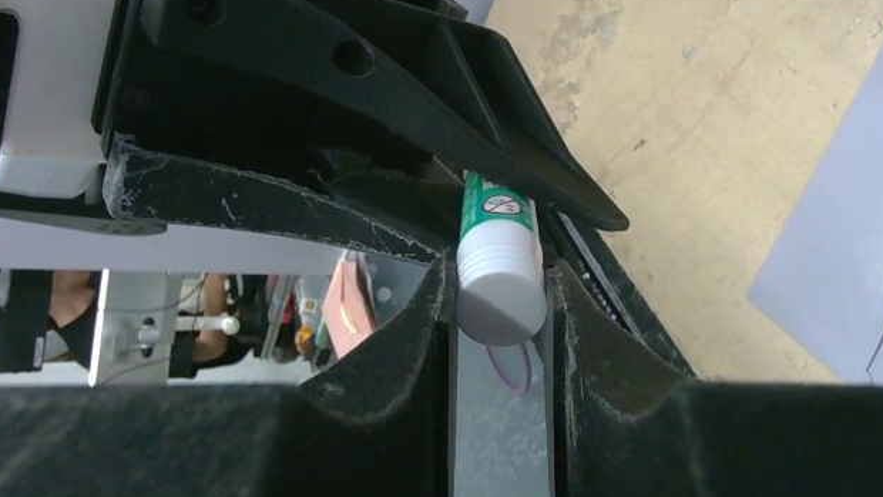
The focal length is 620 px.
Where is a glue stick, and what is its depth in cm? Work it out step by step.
Pixel: (502, 281)
Opposite edges: (457, 259), (540, 259)
Apparent size = 540 − 457 = 83 px
Physical size ≈ 1.8 cm
Depth = focal length × physical size / apparent size = 620 × 1.8 / 83 = 13.4 cm
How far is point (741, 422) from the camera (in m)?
0.04
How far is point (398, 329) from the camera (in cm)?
10.7
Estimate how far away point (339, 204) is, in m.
0.16
